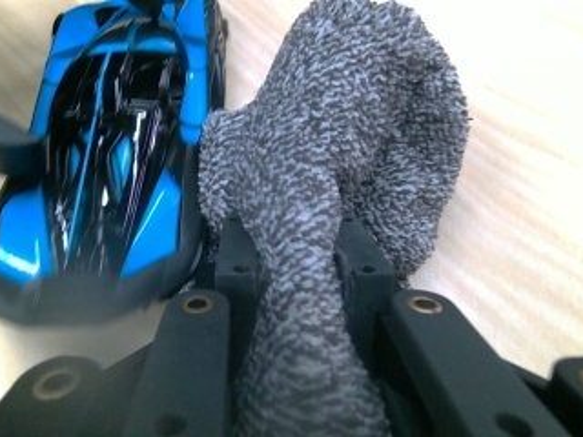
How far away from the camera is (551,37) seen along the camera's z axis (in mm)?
171

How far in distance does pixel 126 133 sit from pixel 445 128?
88 mm

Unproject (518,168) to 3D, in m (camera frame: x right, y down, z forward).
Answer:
(0.077, -0.017, 0.143)

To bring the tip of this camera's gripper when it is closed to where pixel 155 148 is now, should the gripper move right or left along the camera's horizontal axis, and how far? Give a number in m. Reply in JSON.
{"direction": "left", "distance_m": 0.039}

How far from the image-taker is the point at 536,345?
117 millimetres

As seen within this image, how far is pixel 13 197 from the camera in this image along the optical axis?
10.8 centimetres

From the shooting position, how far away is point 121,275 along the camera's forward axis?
0.313 ft

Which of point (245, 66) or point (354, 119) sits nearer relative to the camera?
point (354, 119)

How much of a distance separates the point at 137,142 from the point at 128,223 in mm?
27

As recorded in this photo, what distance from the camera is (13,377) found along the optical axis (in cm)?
11.1

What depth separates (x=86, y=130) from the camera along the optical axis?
0.116m

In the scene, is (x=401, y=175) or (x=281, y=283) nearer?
(x=281, y=283)

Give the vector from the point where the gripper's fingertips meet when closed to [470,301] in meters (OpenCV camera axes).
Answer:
(0.055, 0.016, 0.010)

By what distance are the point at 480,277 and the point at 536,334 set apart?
0.020 metres

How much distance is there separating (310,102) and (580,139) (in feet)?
0.389

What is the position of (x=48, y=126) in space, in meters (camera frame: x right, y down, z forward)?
(-0.079, -0.030, 0.121)

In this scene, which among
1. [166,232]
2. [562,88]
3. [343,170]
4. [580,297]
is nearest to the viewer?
[343,170]

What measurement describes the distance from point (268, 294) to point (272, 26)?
0.150m

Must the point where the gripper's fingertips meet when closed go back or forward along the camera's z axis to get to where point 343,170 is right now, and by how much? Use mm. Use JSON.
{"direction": "back", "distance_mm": 31}

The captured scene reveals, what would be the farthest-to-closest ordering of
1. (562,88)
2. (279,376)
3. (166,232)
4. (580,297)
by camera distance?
(562,88) > (580,297) > (166,232) > (279,376)

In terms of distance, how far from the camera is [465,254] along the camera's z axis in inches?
5.07

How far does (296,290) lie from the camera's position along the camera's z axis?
2.62 inches

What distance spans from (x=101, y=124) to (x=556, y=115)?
15.9 cm

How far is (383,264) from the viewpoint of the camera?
0.073 metres

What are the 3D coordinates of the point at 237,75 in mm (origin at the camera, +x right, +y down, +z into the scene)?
(-23, -61, 166)

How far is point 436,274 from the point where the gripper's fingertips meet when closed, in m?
0.049

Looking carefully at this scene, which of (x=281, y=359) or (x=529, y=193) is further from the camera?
(x=529, y=193)
